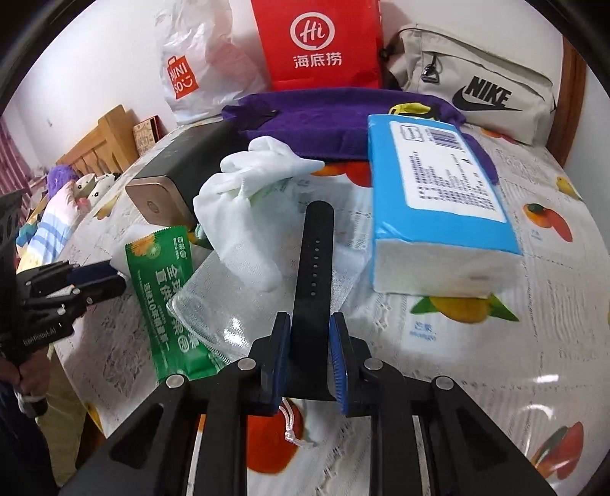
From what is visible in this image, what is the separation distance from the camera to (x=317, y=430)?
0.336 ft

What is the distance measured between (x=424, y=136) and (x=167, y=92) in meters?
0.574

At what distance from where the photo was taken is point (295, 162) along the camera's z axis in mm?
162

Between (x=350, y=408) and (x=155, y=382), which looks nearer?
(x=350, y=408)

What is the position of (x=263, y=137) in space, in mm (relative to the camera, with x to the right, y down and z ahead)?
(-40, -105, 180)

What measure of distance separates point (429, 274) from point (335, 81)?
421 mm

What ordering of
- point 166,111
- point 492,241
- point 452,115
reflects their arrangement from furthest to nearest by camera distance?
point 166,111 > point 452,115 > point 492,241

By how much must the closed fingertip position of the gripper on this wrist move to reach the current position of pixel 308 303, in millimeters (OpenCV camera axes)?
(-2, -10, 8)

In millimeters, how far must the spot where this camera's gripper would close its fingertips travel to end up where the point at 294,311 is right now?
13

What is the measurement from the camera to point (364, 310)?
0.140 meters

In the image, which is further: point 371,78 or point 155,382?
point 371,78

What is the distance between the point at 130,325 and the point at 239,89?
47.3 centimetres

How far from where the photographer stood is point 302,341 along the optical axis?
125 mm

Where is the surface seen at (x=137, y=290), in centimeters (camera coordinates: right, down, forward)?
(-12.2, 2.2, 13.3)

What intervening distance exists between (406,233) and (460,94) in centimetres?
38.4

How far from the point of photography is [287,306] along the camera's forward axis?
0.484 ft

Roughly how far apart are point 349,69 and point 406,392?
47.3 cm

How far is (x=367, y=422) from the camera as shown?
101 millimetres

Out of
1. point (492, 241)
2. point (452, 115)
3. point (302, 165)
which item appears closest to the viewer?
point (492, 241)

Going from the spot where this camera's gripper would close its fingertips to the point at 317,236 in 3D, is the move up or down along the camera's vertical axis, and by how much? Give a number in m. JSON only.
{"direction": "up", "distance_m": 0.053}

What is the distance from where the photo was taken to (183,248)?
15.1 cm

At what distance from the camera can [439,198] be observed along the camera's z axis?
0.110 metres

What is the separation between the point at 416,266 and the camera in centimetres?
11.4

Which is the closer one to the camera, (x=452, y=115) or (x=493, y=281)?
(x=493, y=281)

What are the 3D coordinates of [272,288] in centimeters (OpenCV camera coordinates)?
(-2.0, 1.6, 12.7)

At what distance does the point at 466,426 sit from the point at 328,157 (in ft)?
0.820

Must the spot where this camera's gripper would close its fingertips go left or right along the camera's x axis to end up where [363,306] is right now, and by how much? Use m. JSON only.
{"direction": "right", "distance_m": 0.033}
